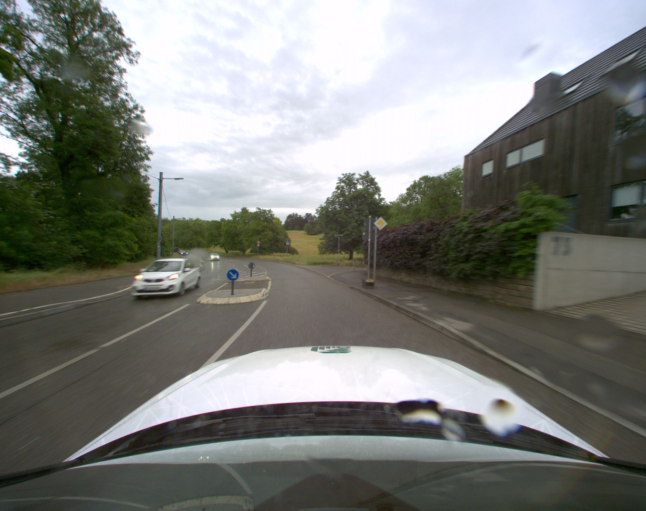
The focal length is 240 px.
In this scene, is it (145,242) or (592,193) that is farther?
(145,242)

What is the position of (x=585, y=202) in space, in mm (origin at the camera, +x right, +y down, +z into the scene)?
(10321, -2030, 9666)

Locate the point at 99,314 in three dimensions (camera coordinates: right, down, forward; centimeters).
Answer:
(-629, 163, 668)

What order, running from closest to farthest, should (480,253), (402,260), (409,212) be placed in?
(480,253) < (402,260) < (409,212)

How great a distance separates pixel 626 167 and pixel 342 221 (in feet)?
82.5

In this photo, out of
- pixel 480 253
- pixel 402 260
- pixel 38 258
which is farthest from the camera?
pixel 38 258

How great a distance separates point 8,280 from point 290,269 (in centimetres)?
1700

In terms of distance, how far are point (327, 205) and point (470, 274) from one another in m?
26.8

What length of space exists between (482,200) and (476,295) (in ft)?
31.2

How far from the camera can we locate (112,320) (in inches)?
233

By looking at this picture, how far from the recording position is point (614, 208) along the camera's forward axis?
907 centimetres

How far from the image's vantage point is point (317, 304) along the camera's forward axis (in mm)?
7473

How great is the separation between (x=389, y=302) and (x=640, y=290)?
6.40 m

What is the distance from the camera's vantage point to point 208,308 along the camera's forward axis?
7383mm

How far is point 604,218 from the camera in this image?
913cm

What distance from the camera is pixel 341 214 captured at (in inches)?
1280

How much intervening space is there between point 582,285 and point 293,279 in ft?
40.1

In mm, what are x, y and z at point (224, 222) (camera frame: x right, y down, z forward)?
(-32362, -9632, 75721)

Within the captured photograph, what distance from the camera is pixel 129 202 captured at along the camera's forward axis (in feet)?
122

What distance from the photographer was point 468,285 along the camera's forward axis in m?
7.84

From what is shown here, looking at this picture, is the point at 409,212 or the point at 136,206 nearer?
the point at 136,206

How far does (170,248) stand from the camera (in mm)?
48919

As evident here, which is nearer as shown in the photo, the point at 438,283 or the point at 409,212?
the point at 438,283
